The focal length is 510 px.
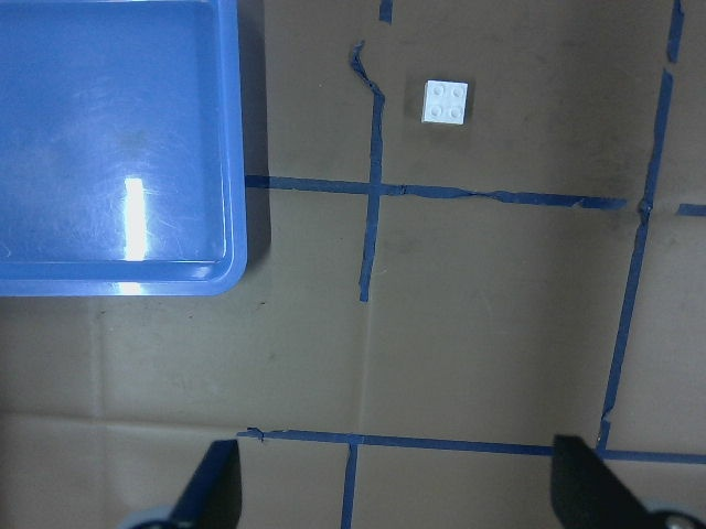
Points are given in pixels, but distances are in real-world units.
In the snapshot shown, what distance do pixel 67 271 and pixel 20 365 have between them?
0.371 ft

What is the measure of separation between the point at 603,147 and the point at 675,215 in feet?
0.30

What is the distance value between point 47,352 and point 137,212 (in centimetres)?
16.4

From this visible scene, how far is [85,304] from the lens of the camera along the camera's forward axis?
468 millimetres

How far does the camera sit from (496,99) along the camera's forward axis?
42.8 centimetres

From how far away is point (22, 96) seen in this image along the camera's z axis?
0.43m

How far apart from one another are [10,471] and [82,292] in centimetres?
22.6

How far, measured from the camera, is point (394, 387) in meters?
0.48

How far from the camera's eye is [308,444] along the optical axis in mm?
496

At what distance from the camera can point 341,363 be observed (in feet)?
1.57

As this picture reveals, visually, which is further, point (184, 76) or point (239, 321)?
point (239, 321)

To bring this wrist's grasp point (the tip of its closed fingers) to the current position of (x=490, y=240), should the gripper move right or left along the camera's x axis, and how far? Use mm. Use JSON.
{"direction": "right", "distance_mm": 105}

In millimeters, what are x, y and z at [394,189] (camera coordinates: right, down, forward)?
(30, -63, 444)

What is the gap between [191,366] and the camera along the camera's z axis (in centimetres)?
48.0

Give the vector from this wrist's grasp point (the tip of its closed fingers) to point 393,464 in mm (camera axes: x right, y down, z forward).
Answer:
(22, 140, 340)

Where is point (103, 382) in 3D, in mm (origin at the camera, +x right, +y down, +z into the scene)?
(-244, 116, 484)

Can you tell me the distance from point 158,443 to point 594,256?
447 millimetres

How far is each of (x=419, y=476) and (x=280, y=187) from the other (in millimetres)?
310

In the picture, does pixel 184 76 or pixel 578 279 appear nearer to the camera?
pixel 184 76

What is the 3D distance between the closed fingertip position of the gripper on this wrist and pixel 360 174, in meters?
0.31

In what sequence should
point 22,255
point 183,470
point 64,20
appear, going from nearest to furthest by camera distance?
point 64,20 → point 22,255 → point 183,470

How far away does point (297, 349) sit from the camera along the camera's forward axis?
476mm

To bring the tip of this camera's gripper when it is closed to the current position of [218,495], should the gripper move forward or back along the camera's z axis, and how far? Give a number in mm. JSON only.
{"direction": "back", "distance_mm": 38}

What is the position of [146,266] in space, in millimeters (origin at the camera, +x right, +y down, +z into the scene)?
(-191, 5, 456)

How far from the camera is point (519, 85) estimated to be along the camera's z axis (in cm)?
42.5

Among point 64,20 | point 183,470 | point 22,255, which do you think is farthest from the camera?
point 183,470

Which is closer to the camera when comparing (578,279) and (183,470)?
(578,279)
